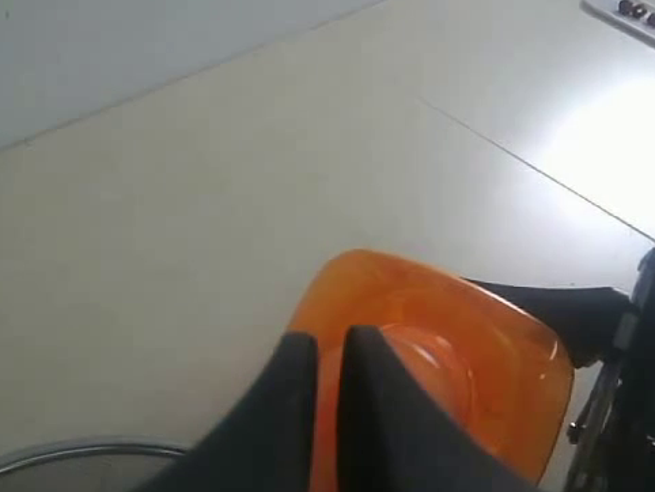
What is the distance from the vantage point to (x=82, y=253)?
395 millimetres

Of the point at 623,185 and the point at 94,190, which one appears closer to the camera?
the point at 94,190

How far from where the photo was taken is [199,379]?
0.358 m

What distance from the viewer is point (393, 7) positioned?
78.9cm

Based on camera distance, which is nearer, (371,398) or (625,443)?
(371,398)

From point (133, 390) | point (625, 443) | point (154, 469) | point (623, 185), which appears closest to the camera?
point (625, 443)

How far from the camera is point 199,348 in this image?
0.372 meters

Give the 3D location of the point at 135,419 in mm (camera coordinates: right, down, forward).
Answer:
(-94, 84, 331)

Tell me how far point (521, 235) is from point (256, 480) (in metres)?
0.496

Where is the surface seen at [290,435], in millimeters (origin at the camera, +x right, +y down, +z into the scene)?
(-5, 23, 82)

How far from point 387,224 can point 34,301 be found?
0.809 ft

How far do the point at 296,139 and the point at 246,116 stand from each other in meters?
0.045

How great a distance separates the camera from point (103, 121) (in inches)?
19.15

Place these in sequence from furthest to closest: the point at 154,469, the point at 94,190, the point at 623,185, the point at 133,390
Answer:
the point at 623,185 > the point at 94,190 > the point at 133,390 > the point at 154,469

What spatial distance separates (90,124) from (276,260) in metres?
0.171

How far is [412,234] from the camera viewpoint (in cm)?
49.8

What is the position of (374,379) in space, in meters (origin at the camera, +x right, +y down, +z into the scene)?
(0.007, 0.019, 0.098)

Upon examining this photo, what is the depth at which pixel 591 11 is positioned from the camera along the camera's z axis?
3.233 feet

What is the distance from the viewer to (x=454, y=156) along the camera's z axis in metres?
0.592

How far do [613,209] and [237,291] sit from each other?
375 mm

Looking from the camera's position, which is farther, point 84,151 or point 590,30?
point 590,30

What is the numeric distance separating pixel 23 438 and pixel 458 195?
36.8 cm

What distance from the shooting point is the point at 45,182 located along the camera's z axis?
1.399 ft
